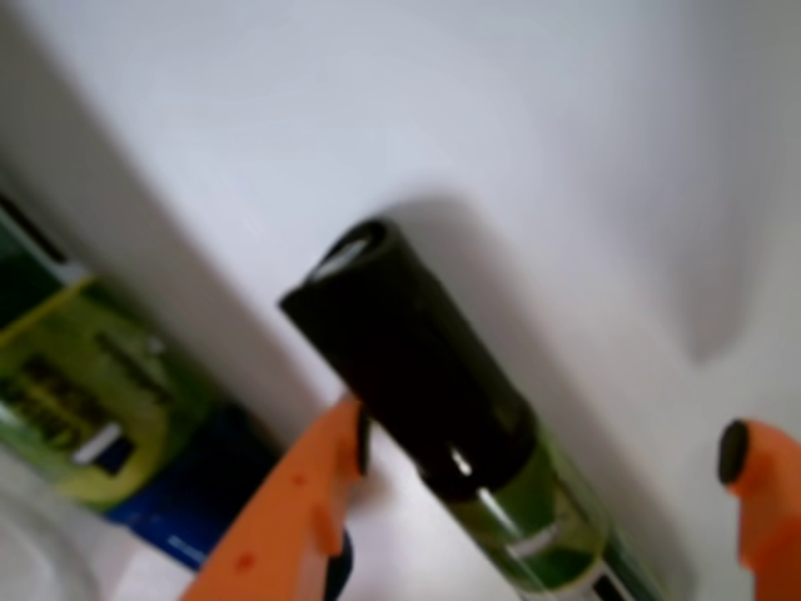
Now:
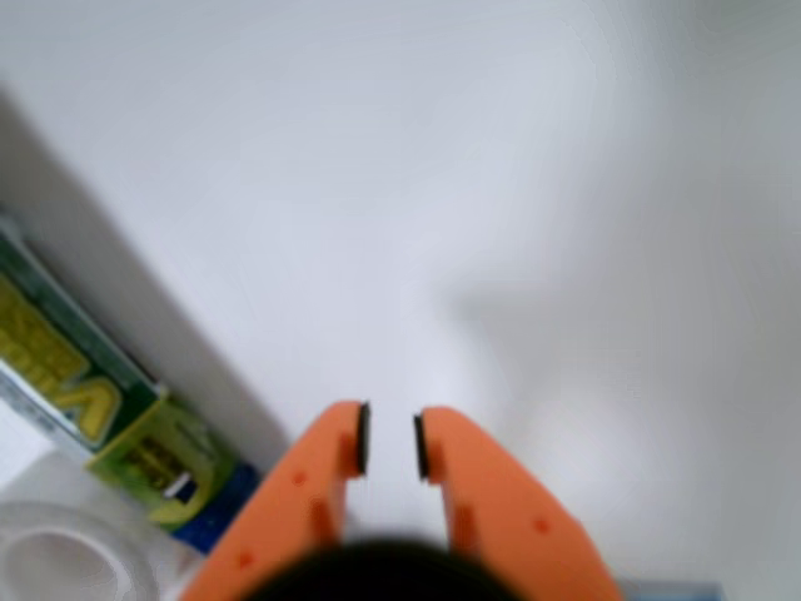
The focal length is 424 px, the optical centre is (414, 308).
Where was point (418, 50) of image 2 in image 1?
out of view
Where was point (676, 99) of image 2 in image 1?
out of view
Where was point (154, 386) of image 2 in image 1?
[59, 266]
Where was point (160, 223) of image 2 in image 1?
out of view
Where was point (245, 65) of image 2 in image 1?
out of view
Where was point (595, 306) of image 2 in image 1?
out of view
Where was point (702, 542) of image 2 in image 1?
out of view
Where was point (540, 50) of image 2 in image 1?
out of view
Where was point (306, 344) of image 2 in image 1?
[332, 217]
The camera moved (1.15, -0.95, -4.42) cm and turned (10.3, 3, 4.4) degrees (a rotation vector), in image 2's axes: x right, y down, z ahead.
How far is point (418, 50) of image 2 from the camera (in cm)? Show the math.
In image 1: out of view, so can't triangulate
Depth by eye: about 8.7 cm
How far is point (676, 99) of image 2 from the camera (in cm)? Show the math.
In image 1: out of view, so can't triangulate
Depth by eye: about 9.6 cm
